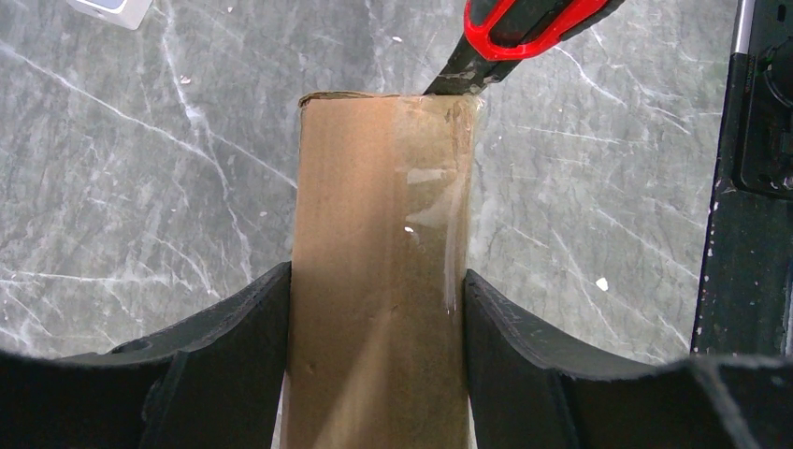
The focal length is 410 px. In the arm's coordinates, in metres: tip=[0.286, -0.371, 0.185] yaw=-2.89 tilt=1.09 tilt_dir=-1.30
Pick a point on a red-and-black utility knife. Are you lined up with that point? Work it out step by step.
Red-and-black utility knife: pixel (513, 28)
Going straight down, the gripper lands at: (379, 274)
Offset right in the image ≈ 0.039 m
Offset up in the image ≈ 0.059 m
Image right, in the arm's axes = (cos(yaw), sin(yaw)) = (cos(-2.89), sin(-2.89)) = (-0.969, -0.249)
Image up, in the arm's axes = (-sin(yaw), cos(yaw)) = (0.249, -0.969)
Move = offset right * image right + offset up * image up = 0.039 * (-0.969, -0.249) + 0.059 * (0.249, -0.969) = (-0.023, -0.067) m
Goal = tip + move = (0.286, -0.371) + (-0.023, -0.067) = (0.263, -0.438) m
Distance to move = sqrt((-0.023)^2 + (-0.067)^2) = 0.071 m
Lined up (within 0.02 m)? 0.071 >= 0.02, so no
